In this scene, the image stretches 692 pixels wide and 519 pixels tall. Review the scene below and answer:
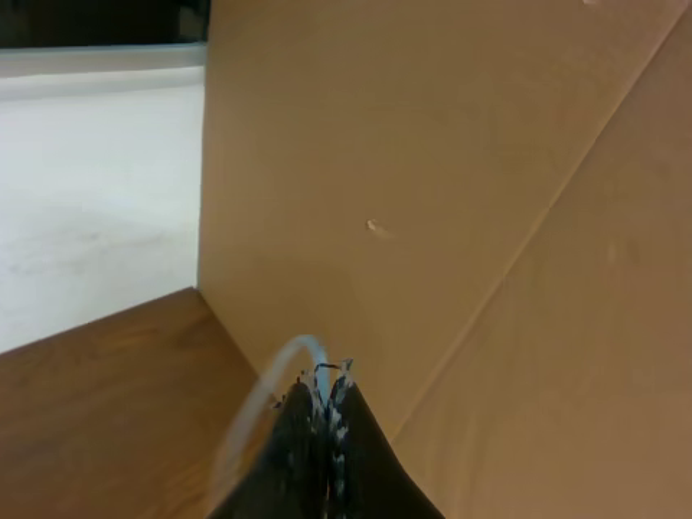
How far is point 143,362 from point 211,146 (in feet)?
1.064

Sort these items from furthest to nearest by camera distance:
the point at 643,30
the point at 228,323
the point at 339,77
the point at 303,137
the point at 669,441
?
the point at 228,323 → the point at 303,137 → the point at 339,77 → the point at 669,441 → the point at 643,30

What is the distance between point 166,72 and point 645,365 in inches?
20.37

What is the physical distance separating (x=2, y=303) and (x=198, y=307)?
27.7 centimetres

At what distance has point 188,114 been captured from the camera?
0.562 meters

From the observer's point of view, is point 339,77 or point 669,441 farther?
point 339,77

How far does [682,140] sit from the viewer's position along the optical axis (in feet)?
0.793

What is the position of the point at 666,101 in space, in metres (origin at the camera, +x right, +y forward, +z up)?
(0.159, 0.242, 0.079)

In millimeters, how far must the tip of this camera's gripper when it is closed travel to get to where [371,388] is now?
420

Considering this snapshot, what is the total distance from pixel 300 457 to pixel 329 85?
384mm

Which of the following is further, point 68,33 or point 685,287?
point 68,33

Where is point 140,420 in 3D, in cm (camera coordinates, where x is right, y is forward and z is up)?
(-26.9, 59.4, -21.1)

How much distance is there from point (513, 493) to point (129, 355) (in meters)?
0.525

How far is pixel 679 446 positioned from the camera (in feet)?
0.953

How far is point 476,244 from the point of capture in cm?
35.0

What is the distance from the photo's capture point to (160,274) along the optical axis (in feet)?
2.323

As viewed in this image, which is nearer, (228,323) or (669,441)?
(669,441)

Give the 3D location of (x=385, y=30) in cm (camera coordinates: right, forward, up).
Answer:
(2.9, 34.6, 16.9)

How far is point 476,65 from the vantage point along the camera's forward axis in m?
0.305

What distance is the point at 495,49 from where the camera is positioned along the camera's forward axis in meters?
0.293

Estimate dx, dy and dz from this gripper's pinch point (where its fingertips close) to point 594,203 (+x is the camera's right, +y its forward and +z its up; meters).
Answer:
(0.151, 0.186, 0.067)

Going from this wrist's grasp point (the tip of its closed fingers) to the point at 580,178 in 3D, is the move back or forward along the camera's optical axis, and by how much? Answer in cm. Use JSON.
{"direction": "forward", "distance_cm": 18.7}

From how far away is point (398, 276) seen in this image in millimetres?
422

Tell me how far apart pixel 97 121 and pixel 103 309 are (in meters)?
0.303

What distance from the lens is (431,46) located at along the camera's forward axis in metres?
0.324

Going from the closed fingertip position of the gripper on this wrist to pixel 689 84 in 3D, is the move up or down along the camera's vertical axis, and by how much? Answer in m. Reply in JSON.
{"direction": "up", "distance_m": 0.118}

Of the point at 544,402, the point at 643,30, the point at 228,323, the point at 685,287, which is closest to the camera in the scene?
the point at 643,30
